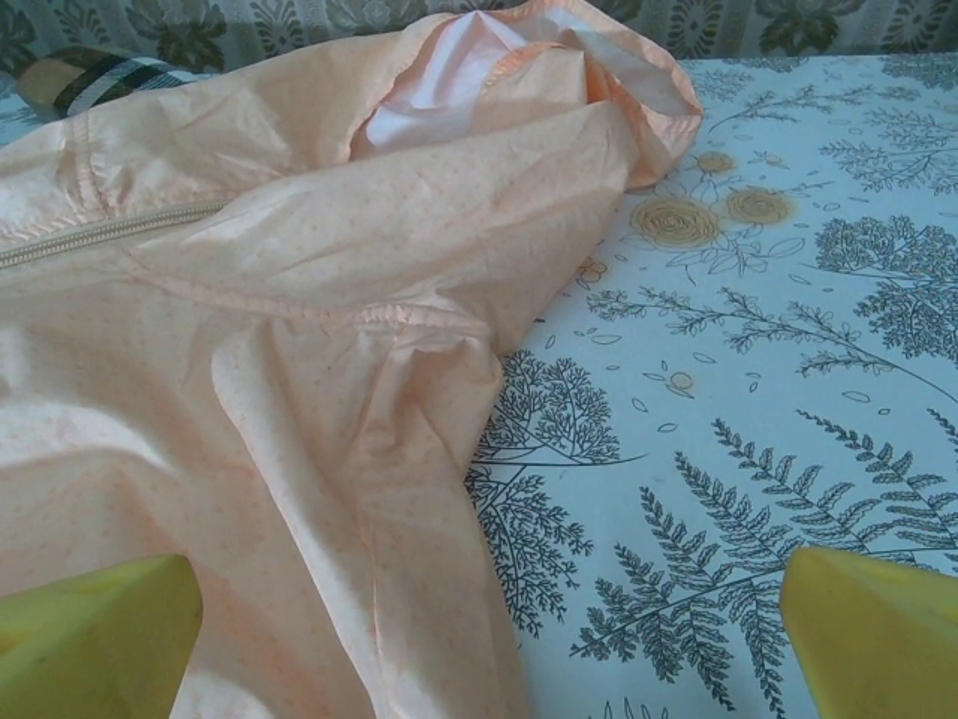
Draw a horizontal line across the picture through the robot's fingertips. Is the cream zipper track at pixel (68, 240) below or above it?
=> Above
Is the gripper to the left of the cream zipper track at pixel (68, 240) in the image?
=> Nope
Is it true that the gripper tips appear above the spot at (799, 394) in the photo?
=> Nope
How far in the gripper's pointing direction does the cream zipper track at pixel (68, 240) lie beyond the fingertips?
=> 147 mm
